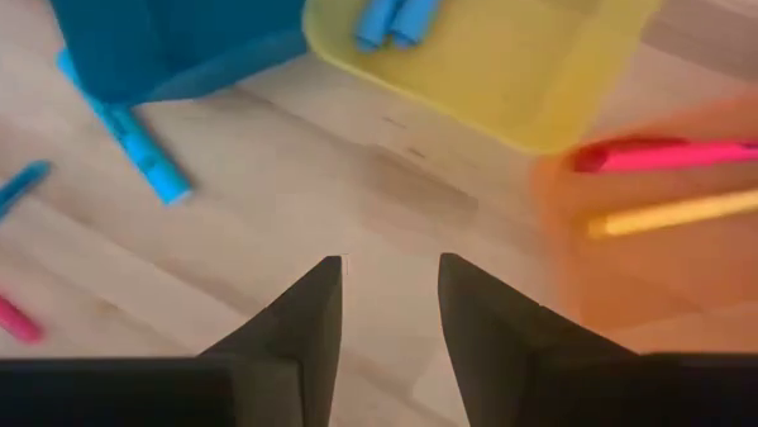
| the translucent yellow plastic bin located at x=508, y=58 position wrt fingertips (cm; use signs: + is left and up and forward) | [-7, 5, 14] |
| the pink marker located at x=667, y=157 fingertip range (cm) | 18 |
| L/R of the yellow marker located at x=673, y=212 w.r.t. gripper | right |
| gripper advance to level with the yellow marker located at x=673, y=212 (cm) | 10 |
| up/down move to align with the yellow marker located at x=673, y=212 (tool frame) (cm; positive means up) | -2 |
